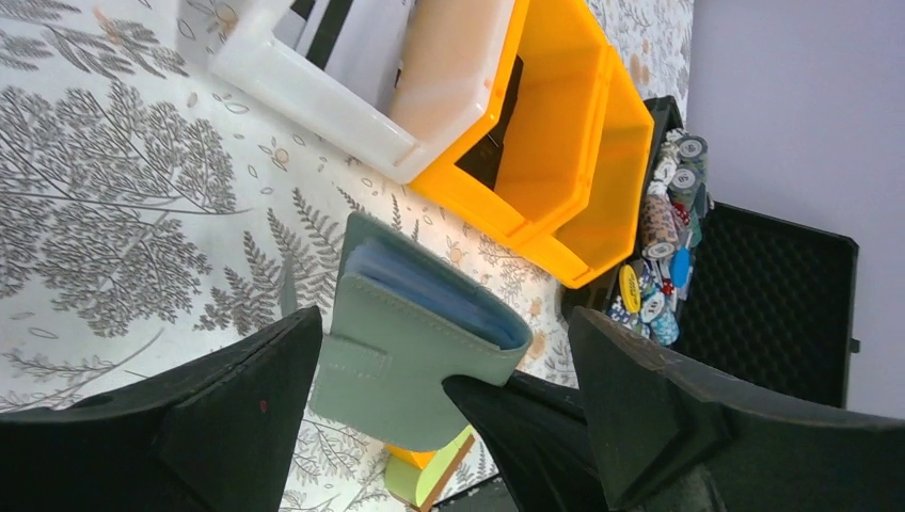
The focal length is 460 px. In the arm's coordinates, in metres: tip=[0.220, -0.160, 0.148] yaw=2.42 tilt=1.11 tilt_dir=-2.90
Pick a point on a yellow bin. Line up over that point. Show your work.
Yellow bin: pixel (538, 196)
Going straight down, the gripper lands at: (407, 312)
Gap right in the image ≈ 0.200 m
Gap up in the image ≈ 0.059 m
Image right, in the arm's axes = (cos(yaw), sin(yaw)) = (cos(2.42), sin(2.42)) = (-0.751, 0.661)
Image up, in the arm's axes = (-sin(yaw), cos(yaw)) = (-0.661, -0.751)
Move = gap right × image right + gap up × image up = 0.200 × (-0.751, 0.661) + 0.059 × (-0.661, -0.751) = (-0.189, 0.088) m
Goal = tip + move = (0.220, -0.160) + (-0.189, 0.088) = (0.031, -0.072) m
Length of the move = √((-0.189)² + 0.088²) = 0.208 m
Lined up to begin with (within 0.02 m)? 0.208 ≥ 0.02, so no
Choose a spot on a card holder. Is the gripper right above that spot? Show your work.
Card holder: pixel (397, 347)
Going straight down, the gripper lands at: (407, 312)
Gap right in the image ≈ 0.008 m (measured in the arm's xy plane; from this camera angle, the point appears left of the landing spot)
Gap up in the image ≈ -0.017 m
Image right, in the arm's axes = (cos(yaw), sin(yaw)) = (cos(2.42), sin(2.42)) = (-0.751, 0.661)
Image up, in the arm's axes = (-sin(yaw), cos(yaw)) = (-0.661, -0.751)
Move = gap right × image right + gap up × image up = 0.008 × (-0.751, 0.661) + (-0.017) × (-0.661, -0.751) = (0.005, 0.018) m
Goal = tip + move = (0.220, -0.160) + (0.005, 0.018) = (0.225, -0.142) m
Length of the move = √(0.005² + 0.018²) = 0.019 m
Lined up (within 0.02 m)? 0.019 < 0.02, so yes
